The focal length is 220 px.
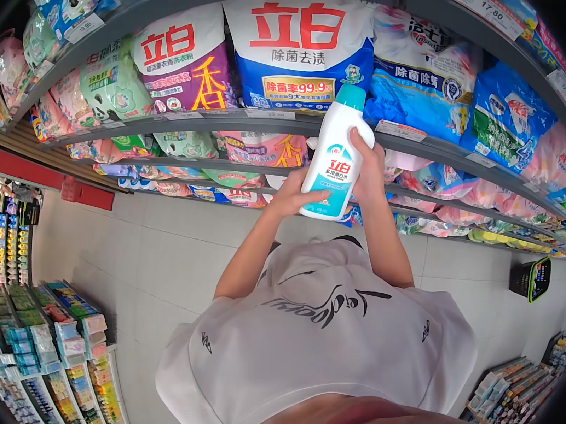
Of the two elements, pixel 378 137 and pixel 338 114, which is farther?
pixel 378 137

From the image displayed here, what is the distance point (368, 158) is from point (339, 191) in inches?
3.21

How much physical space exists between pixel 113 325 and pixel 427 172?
3.04 metres

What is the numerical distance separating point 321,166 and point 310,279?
8.33 inches

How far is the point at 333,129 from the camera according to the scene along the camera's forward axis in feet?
1.05

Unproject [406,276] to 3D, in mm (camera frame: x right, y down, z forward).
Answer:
(259, 131, 386)

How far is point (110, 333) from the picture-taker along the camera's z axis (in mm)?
1661

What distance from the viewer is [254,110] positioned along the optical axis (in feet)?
1.32

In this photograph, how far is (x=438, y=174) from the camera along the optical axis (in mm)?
514

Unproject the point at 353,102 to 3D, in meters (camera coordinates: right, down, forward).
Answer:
(0.113, -0.173, 0.300)

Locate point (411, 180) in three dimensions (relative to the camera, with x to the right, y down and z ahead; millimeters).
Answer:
(424, -106, 621)

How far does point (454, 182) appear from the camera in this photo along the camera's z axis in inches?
21.36

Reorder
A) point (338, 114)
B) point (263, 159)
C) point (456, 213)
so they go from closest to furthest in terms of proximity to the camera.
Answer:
point (338, 114), point (263, 159), point (456, 213)

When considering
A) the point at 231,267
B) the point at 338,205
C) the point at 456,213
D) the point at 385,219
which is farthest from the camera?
the point at 456,213

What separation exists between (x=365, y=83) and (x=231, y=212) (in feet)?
5.36

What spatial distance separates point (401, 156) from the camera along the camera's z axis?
459 millimetres

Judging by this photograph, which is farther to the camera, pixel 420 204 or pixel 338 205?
pixel 420 204

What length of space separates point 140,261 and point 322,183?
1.99 m

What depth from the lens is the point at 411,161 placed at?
45.4 centimetres

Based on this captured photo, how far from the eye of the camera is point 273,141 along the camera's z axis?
0.58 meters

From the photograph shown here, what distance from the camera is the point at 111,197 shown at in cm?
177.0

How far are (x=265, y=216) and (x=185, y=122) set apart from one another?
329mm
